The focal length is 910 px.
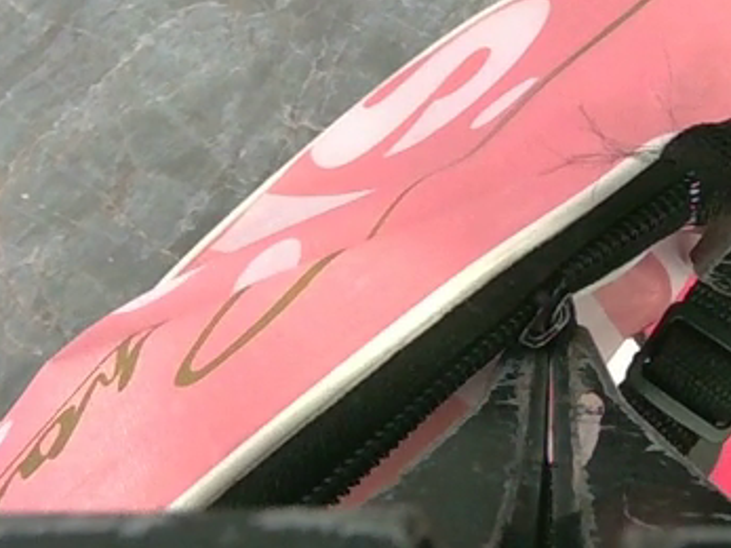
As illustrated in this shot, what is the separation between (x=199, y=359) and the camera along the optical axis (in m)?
0.15

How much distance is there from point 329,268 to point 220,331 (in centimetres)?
2.0

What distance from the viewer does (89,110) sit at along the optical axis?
362mm

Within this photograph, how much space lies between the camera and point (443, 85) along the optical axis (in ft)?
0.90

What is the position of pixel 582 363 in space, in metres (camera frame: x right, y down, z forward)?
(0.029, 0.012, 0.121)

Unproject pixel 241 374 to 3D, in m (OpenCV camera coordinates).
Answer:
(-0.016, 0.014, 0.134)

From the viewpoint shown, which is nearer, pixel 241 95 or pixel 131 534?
pixel 131 534

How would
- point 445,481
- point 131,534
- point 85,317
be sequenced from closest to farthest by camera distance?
point 131,534 → point 445,481 → point 85,317

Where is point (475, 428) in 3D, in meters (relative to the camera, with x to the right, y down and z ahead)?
(0.012, 0.017, 0.101)

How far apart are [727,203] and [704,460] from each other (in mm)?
57

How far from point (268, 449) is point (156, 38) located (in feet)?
0.94

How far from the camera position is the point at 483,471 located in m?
0.09

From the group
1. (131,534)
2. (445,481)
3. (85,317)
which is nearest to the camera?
(131,534)

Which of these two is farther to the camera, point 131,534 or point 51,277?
point 51,277

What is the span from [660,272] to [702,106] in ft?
0.12

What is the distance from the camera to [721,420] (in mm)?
160

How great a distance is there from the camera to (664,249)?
0.16 meters

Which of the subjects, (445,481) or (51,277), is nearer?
(445,481)

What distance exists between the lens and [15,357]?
33.7cm

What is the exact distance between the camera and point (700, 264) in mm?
153

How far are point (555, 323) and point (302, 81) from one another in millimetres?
262

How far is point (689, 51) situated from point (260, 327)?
0.360ft

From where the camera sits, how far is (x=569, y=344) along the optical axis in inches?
5.06
